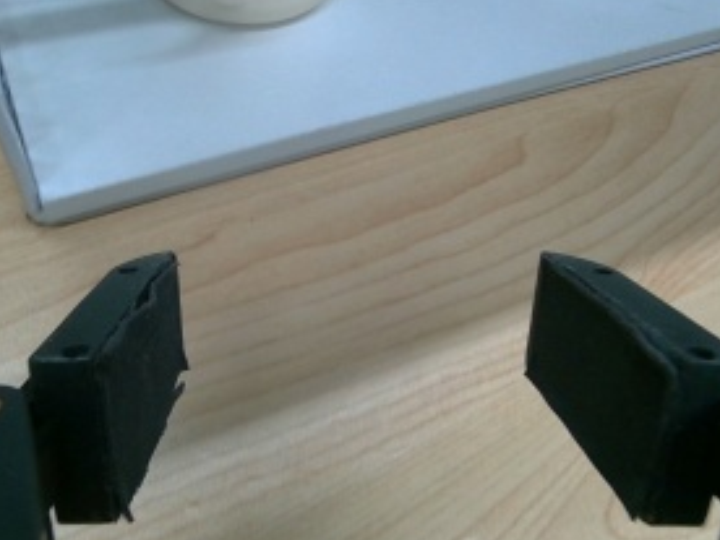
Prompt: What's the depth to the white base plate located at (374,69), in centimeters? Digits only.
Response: 22.5

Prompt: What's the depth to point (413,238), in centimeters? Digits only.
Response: 20.1

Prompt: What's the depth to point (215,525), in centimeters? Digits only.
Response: 13.8

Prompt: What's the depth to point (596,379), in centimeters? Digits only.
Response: 8.6

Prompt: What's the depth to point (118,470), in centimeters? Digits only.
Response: 6.8

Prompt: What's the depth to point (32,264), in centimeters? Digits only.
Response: 16.6

